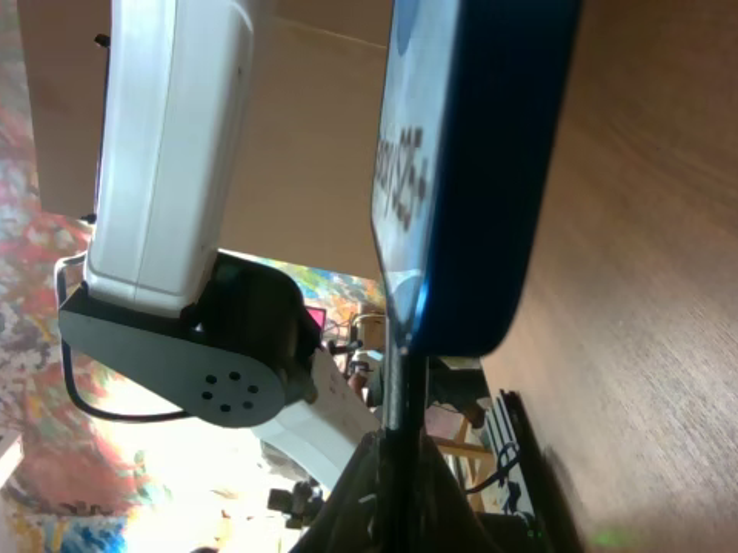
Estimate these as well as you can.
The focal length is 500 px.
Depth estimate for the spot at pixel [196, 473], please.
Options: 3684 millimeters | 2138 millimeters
3684 millimeters
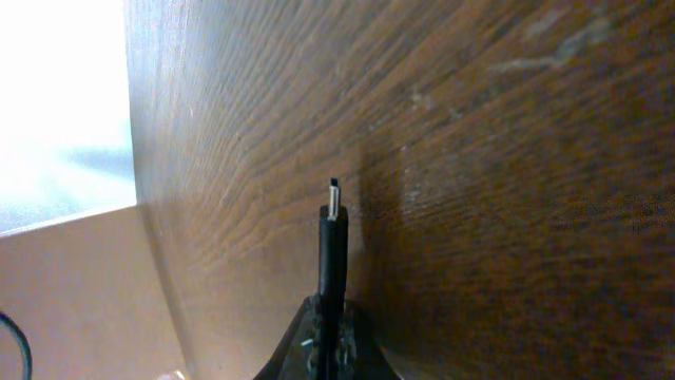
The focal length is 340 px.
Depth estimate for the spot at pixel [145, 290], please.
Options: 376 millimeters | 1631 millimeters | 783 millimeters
783 millimeters
